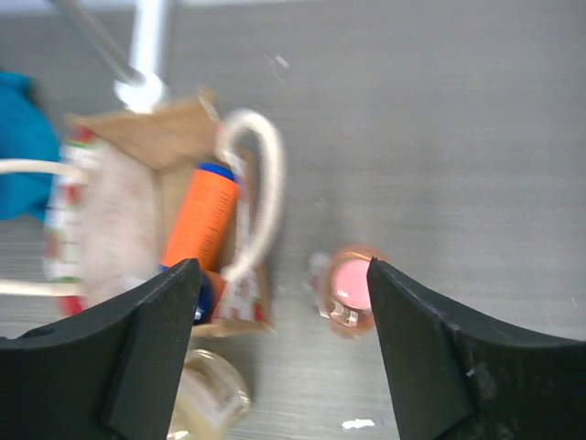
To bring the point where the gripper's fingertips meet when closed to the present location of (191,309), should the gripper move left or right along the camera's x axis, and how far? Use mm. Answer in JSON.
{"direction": "left", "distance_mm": 35}

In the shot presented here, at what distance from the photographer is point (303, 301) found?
41.7cm

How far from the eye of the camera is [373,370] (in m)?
0.391

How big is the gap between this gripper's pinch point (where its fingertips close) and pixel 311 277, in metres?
0.277

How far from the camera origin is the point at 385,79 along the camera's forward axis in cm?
46.0

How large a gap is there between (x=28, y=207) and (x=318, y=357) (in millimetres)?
410

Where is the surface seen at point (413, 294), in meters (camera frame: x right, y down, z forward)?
(0.036, 0.020, 0.102)

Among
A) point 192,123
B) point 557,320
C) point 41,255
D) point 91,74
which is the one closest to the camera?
point 192,123

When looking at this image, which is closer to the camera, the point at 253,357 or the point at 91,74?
the point at 253,357

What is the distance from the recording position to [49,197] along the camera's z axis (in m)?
0.476

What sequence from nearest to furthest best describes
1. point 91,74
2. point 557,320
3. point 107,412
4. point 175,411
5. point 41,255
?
1. point 107,412
2. point 175,411
3. point 557,320
4. point 41,255
5. point 91,74

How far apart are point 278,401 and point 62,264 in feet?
0.858

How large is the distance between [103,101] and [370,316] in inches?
19.09

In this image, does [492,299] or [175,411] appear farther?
[492,299]

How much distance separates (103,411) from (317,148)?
0.409 meters

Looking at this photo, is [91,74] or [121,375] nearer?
[121,375]

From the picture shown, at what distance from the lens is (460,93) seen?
0.442 meters

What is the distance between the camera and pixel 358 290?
218 mm

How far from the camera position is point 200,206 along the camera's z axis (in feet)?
1.308

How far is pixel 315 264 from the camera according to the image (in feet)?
1.391

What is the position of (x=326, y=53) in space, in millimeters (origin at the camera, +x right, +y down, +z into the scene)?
(52, -229, 481)

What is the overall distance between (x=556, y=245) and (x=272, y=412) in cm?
36.3

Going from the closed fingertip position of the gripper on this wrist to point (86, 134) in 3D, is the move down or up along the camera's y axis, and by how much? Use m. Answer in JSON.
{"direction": "up", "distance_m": 0.102}

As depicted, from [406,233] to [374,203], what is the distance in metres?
0.052

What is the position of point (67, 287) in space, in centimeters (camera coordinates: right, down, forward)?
(-18.8, 5.4, 30.4)

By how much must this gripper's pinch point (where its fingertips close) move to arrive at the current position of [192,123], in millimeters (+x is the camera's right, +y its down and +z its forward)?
(-88, -113, 191)

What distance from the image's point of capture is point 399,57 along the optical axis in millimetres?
464
